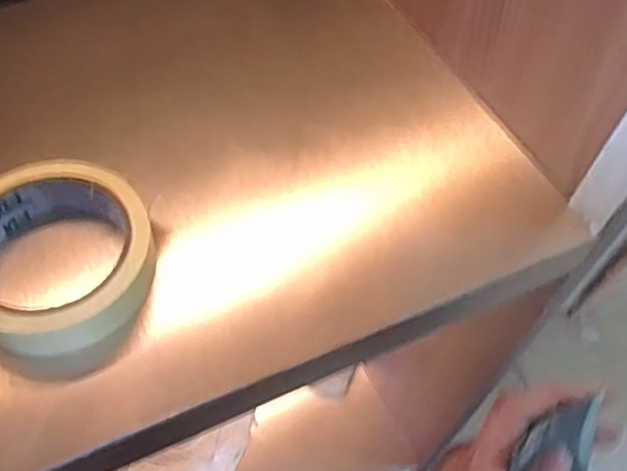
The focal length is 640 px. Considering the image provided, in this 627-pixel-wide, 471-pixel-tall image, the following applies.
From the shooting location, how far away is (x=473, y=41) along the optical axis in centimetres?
39.8

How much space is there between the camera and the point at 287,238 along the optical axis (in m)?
0.91

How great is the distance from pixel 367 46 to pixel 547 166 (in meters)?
0.26

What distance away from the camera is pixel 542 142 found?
0.38 m

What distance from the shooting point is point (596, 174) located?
34.6 cm

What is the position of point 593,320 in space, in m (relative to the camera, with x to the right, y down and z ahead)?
(0.787, 0.240, 1.850)

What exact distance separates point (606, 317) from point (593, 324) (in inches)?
1.60

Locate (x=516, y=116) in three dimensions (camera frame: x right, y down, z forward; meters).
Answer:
(0.120, -0.071, 0.388)

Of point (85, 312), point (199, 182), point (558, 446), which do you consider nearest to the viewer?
point (85, 312)

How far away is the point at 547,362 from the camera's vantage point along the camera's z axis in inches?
72.96

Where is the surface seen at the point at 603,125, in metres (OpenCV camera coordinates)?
(0.146, -0.055, 0.331)

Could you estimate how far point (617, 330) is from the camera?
1833 mm

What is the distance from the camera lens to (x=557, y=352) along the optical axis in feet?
6.07

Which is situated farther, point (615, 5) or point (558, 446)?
point (558, 446)

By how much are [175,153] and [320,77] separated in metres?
0.16

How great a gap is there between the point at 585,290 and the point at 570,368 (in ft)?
0.85

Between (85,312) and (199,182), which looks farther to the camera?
(199,182)

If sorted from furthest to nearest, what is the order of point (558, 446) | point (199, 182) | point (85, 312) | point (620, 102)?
point (199, 182), point (558, 446), point (620, 102), point (85, 312)

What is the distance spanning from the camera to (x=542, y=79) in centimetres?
36.1

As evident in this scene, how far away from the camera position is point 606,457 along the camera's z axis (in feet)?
5.70

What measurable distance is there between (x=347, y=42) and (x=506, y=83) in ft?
0.77

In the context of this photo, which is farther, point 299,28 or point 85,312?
point 299,28

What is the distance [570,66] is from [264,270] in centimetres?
62.0
